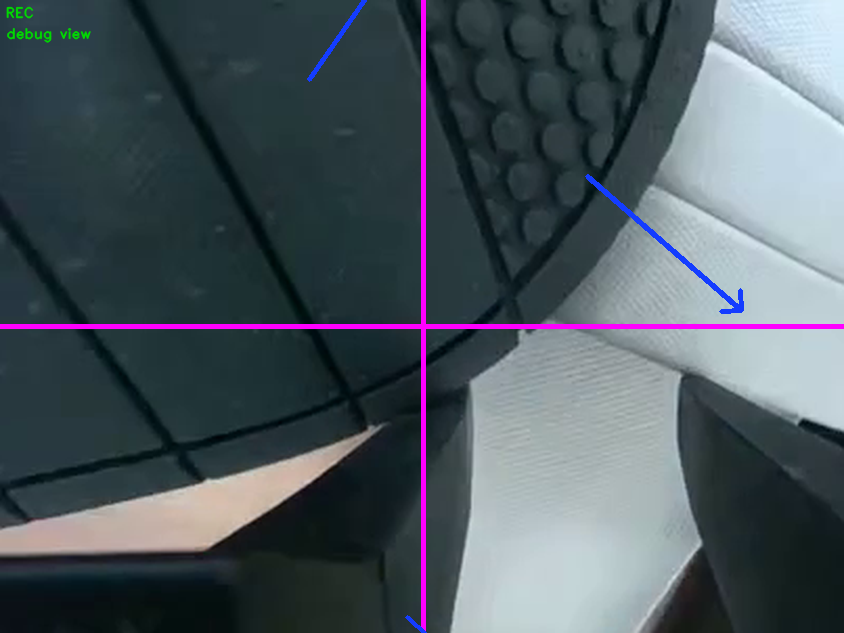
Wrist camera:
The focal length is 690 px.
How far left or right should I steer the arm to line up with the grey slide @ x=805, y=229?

right 3.8 centimeters

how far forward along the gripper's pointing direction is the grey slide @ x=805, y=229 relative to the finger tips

1.9 centimeters

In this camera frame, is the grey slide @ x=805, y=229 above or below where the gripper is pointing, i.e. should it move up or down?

up

